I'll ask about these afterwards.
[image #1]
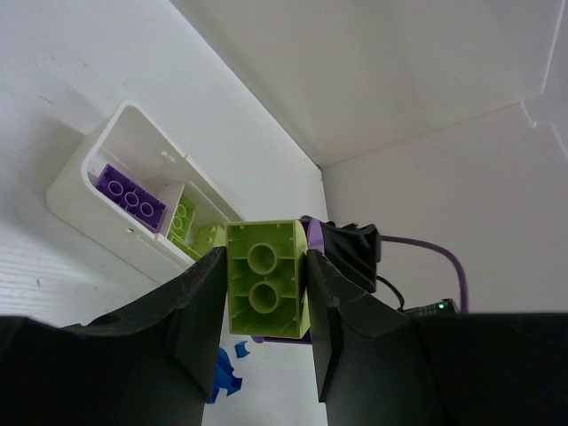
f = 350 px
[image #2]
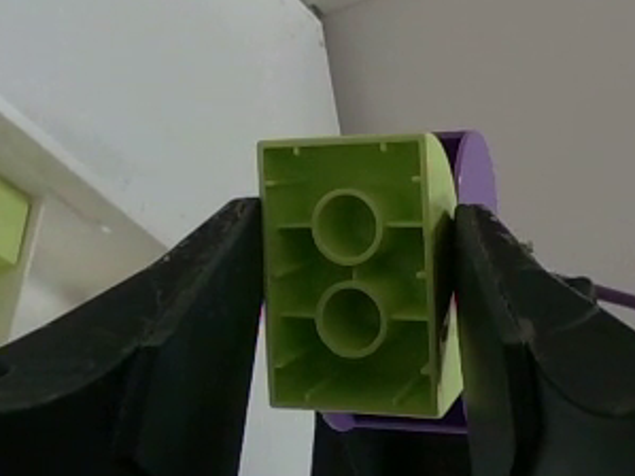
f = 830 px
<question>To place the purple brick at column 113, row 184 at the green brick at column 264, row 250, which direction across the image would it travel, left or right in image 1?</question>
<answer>right</answer>
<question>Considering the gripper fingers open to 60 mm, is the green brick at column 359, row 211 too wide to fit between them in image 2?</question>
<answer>no</answer>
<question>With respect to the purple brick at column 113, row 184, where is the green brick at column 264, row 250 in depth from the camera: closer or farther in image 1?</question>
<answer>closer</answer>
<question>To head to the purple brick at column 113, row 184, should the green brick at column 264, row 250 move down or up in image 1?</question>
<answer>up</answer>
